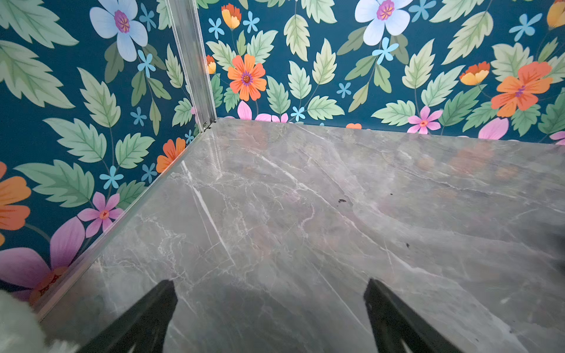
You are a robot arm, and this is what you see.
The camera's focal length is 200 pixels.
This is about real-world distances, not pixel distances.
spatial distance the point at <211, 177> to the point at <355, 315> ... 241mm
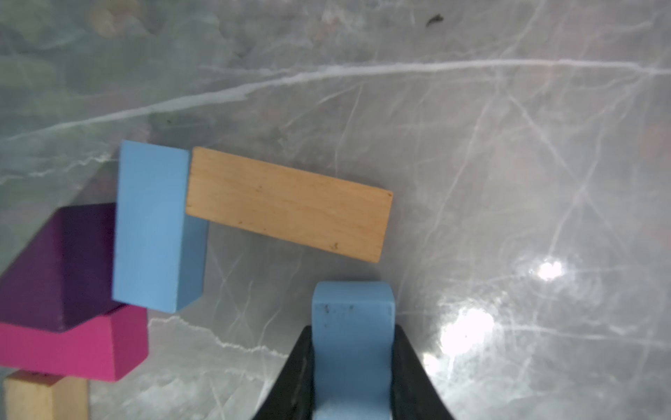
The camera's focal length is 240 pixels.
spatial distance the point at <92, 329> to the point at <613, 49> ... 222mm
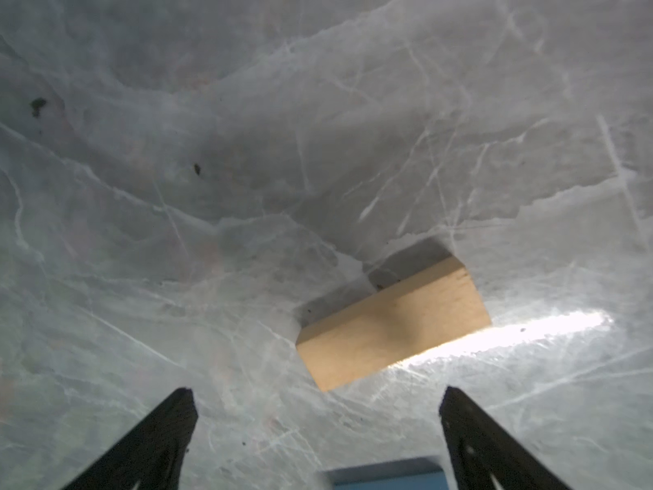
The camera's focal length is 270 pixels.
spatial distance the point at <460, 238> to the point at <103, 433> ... 233mm
